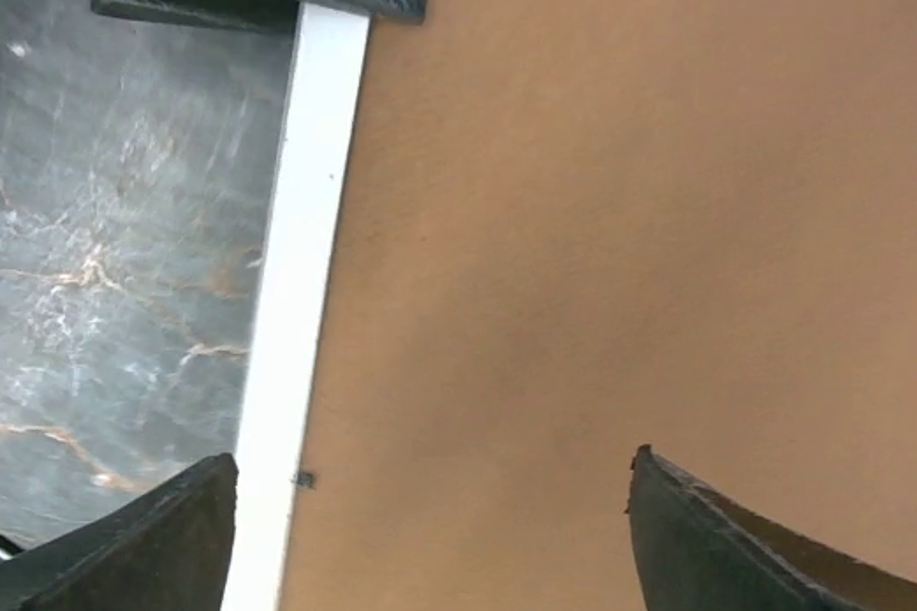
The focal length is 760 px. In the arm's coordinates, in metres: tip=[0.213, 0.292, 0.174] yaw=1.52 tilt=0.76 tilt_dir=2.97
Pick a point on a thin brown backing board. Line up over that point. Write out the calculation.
Thin brown backing board: pixel (736, 184)
Spot straight below the gripper: (392, 378)
Gap right in the image ≈ 0.132 m
Gap up in the image ≈ 0.073 m
Image right, in the arm's axes = (cos(yaw), sin(yaw)) = (cos(1.52), sin(1.52)) = (0.051, 0.999)
Image up, in the arm's axes = (-sin(yaw), cos(yaw)) = (-0.999, 0.051)
Move = gap right × image right + gap up × image up = 0.132 × (0.051, 0.999) + 0.073 × (-0.999, 0.051) = (-0.066, 0.136) m
New position = tip + move = (0.213, 0.292) + (-0.066, 0.136) = (0.147, 0.428) m
Distance to move = √((-0.066)² + 0.136²) = 0.151 m
Lined up already (within 0.02 m)? 0.151 ≥ 0.02, so no
